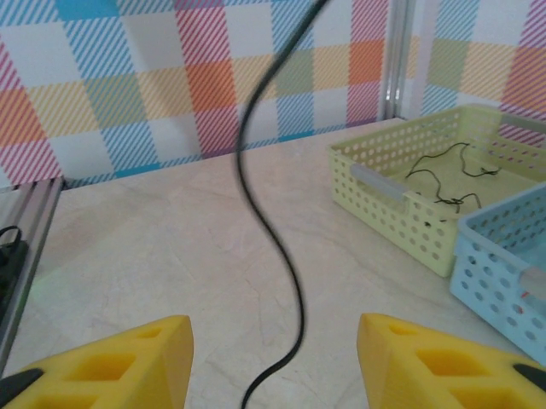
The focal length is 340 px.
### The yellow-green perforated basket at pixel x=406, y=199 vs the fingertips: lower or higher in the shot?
higher

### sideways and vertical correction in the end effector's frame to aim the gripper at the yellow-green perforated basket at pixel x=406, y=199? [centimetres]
right by 13.5 cm / down by 7.0 cm

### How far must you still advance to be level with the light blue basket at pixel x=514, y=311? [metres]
0.129 m

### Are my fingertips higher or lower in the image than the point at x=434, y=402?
higher

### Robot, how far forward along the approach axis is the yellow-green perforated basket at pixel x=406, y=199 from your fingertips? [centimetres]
23.6 cm

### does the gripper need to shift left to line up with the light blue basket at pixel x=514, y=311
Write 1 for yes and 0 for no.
0

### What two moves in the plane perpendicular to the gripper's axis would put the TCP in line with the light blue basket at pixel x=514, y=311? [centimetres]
right by 19.0 cm / down by 11.6 cm

